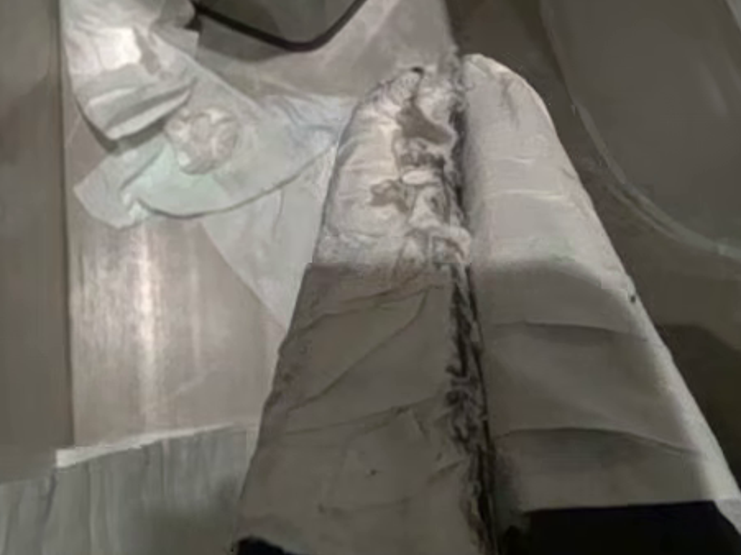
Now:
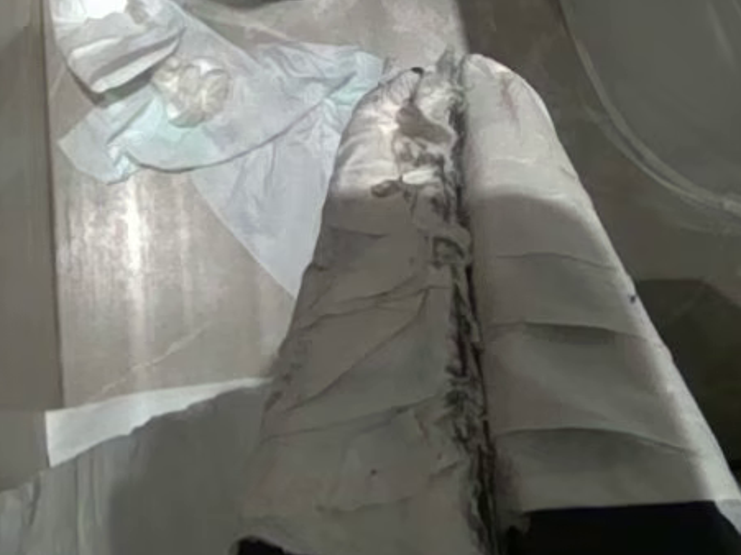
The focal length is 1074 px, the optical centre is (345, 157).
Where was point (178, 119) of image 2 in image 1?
[189, 166]
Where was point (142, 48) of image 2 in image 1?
[155, 97]
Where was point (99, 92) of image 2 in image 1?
[113, 140]
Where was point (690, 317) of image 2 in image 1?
[690, 362]
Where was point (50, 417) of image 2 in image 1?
[60, 455]
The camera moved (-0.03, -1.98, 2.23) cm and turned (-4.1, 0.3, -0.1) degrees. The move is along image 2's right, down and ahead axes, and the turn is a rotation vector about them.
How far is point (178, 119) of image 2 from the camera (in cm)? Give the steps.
Match in image 1: (189, 166)
Lens distortion: small
Corrected for the turn = (189, 166) rotated by (4.1, -0.3, 0.1) degrees = (183, 89)
Parallax in y = 89 − 119 = -30 px
Pixels from centre = 89 − 157 = -68 px
Depth = (focal length × move down − pixels from centre × move ahead) ÷ parallax = (1074 × (-1.98) − (-68) × 2.23) ÷ (-30) = (-2126.52 − (-151.64)) ÷ (-30) = -1974.88 ÷ (-30) = 65.8 cm
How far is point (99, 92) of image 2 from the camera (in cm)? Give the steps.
Match in image 1: (113, 140)
Lens distortion: small
Corrected for the turn = (113, 140) rotated by (4.1, -0.3, 0.1) degrees = (106, 62)
Parallax in y = 62 − 92 = -30 px
Pixels from centre = 62 − 157 = -95 px
Depth = (focal length × move down − pixels from centre × move ahead) ÷ parallax = (1074 × (-1.98) − (-95) × 2.23) ÷ (-30) = (-2126.52 − (-211.85)) ÷ (-30) = -1914.67 ÷ (-30) = 63.8 cm
